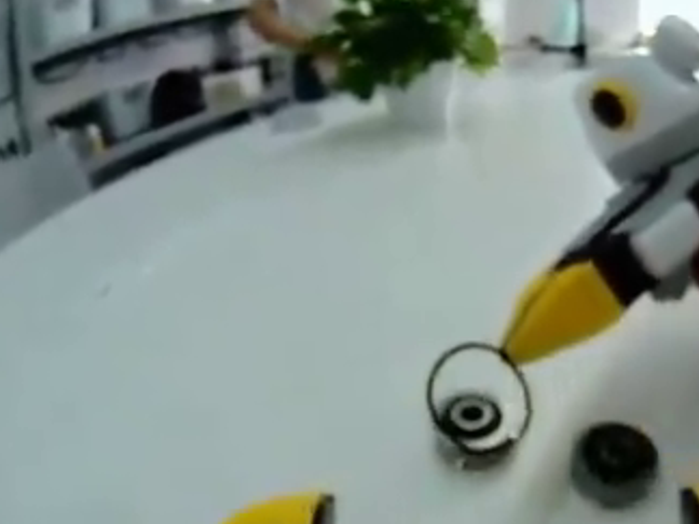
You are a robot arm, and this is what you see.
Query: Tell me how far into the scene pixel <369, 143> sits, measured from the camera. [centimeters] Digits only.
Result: 79
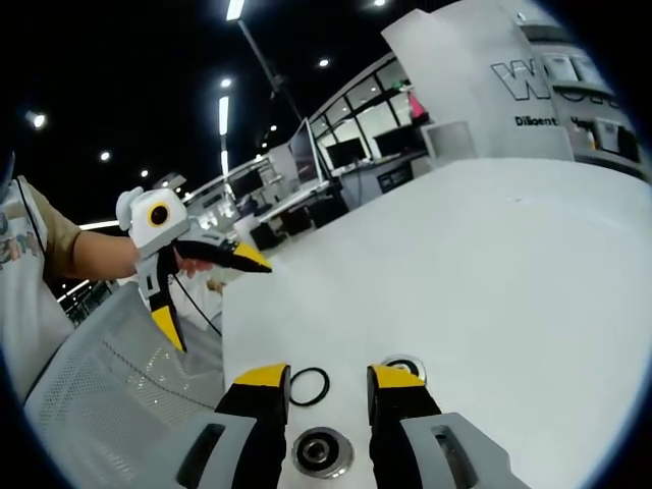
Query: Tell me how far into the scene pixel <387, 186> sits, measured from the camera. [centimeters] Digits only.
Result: 201
